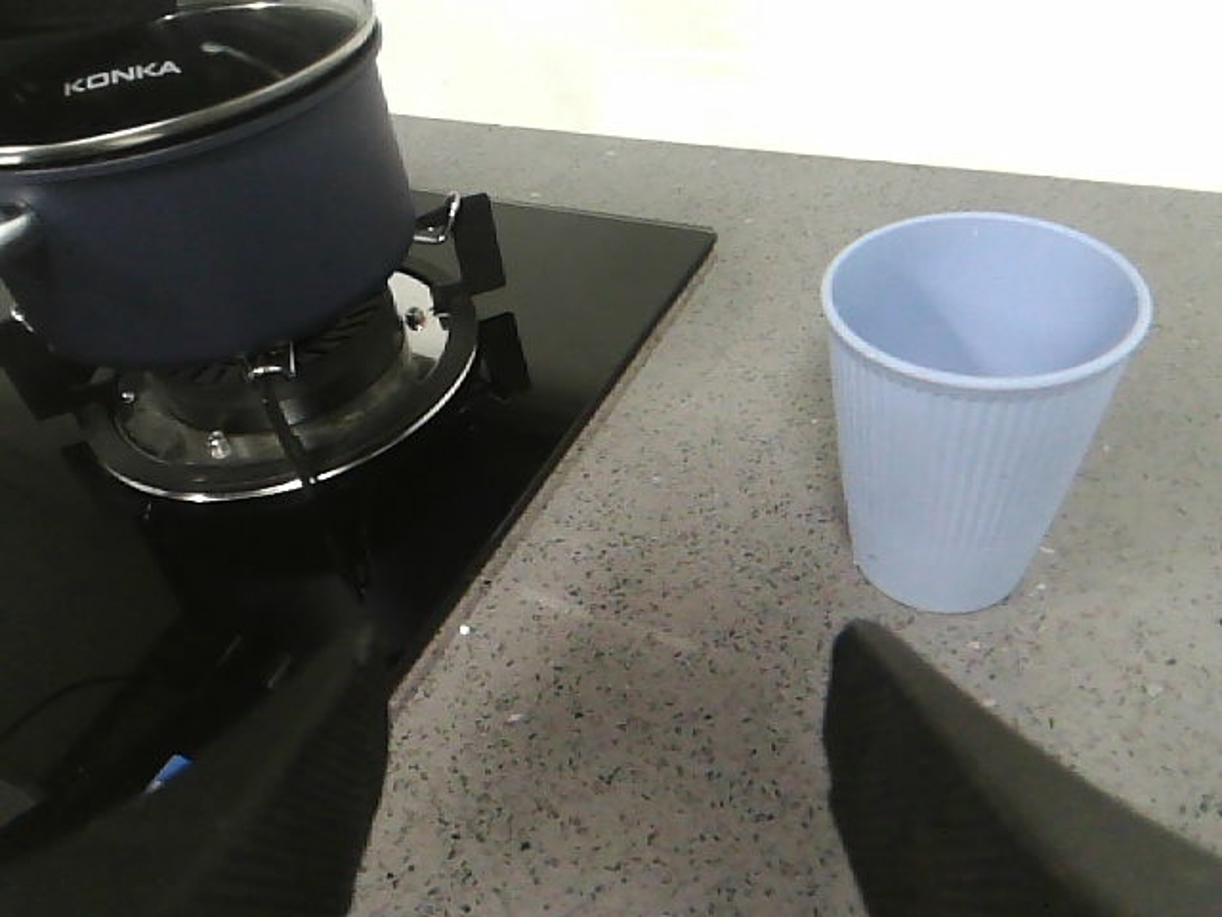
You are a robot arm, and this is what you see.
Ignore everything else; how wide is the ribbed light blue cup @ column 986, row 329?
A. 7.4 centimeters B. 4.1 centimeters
A.
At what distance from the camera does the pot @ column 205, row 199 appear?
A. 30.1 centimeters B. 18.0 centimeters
A.
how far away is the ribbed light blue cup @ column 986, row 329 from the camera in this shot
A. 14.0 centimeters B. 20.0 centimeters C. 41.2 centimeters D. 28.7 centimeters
D.
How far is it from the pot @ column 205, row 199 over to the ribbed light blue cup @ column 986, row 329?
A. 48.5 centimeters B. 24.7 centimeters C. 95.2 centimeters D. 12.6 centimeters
B.
